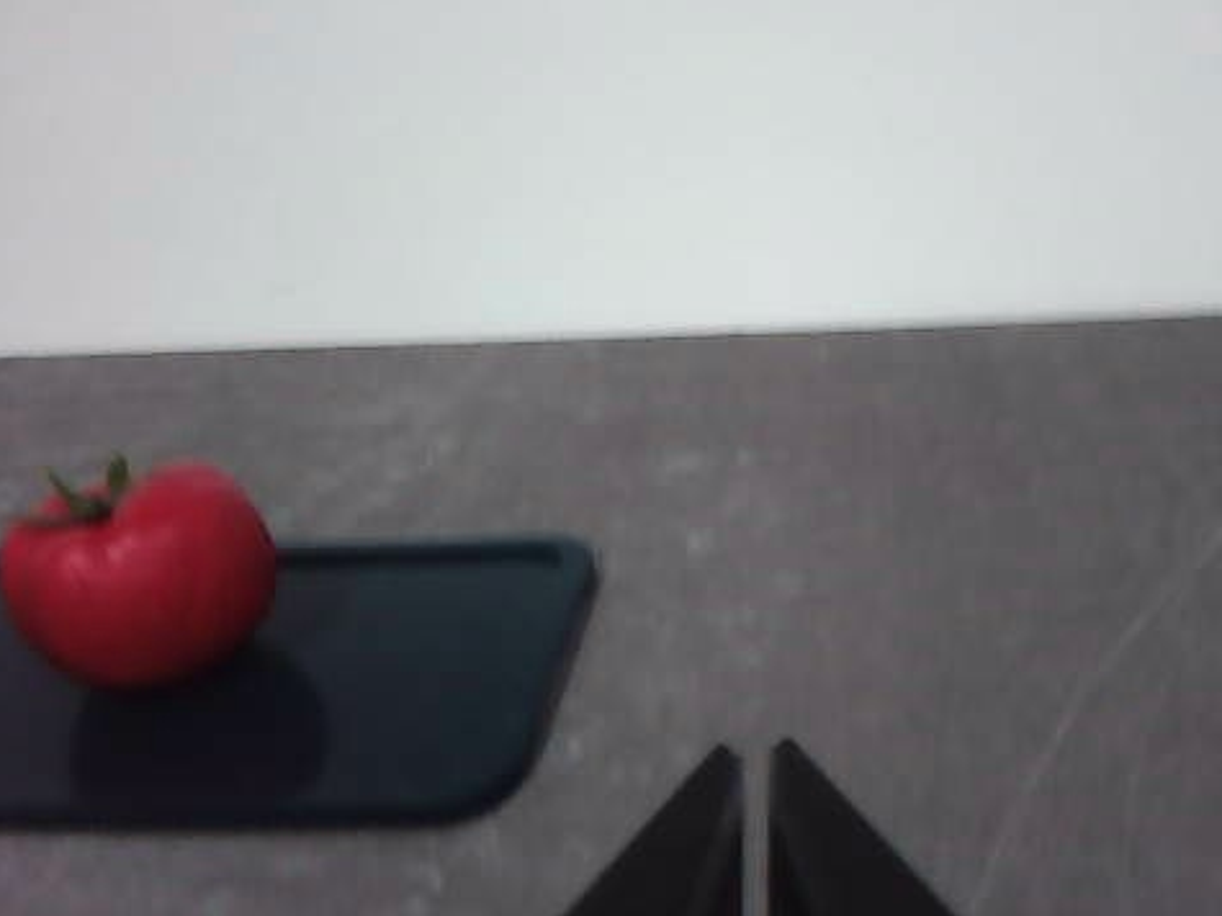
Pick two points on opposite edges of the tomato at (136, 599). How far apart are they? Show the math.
Physical span ≈ 6.5 cm
Edge pixels: (136, 482), (136, 685)
Span in the image = 685 - 482 = 203 px
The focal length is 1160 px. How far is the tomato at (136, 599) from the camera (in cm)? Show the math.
Distance from the camera = focal length × physical span / span in the image = 1160 × 6.5 / 203 = 37.1 cm
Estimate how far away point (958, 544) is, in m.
0.465
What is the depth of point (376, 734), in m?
0.366
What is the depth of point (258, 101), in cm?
67.4
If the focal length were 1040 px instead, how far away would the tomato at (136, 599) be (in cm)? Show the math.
Distance from the camera = focal length × physical span / span in the image = 1040 × 6.5 / 203 = 33.3 cm
